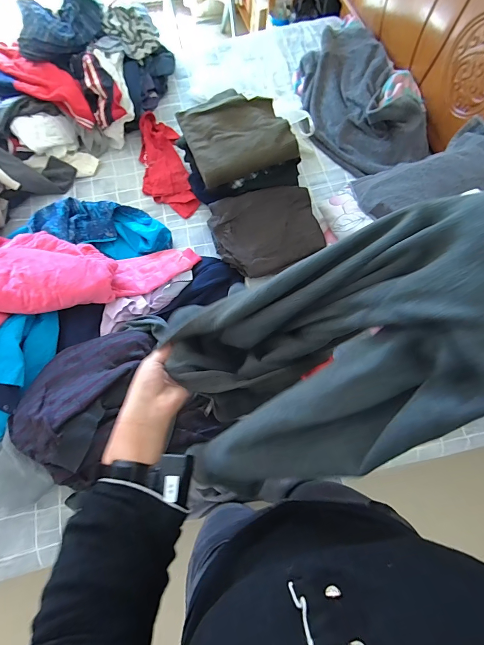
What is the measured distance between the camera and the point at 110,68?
1.000 m

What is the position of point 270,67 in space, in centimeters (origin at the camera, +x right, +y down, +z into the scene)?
(11.1, -99.4, 128.3)

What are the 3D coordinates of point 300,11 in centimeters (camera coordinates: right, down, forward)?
(26.6, -141.8, 149.9)

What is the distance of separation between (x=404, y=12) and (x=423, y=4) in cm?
9.9

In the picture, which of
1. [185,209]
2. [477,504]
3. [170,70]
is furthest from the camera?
[170,70]

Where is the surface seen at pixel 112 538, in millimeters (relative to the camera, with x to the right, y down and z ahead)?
(-119, 199, 303)

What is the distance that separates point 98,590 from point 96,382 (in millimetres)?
470

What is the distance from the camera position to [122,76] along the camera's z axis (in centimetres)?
103.7

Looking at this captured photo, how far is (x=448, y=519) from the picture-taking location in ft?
2.042

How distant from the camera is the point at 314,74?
1.213 meters

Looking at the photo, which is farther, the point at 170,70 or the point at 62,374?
the point at 170,70

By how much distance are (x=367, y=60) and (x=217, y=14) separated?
4.163ft

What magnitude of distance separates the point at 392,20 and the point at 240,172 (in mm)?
864

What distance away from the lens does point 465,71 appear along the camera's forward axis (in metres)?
0.957

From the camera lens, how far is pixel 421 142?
1103 millimetres

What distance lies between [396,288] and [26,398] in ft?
2.457

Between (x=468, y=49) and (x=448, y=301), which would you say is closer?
(x=448, y=301)

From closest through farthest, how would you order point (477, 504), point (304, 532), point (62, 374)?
point (304, 532), point (477, 504), point (62, 374)

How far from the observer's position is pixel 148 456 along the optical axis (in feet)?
1.171

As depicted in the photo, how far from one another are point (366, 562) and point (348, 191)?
919mm

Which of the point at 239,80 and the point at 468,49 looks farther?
the point at 239,80

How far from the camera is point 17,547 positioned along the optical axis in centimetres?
71.0

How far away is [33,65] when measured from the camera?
0.977 meters
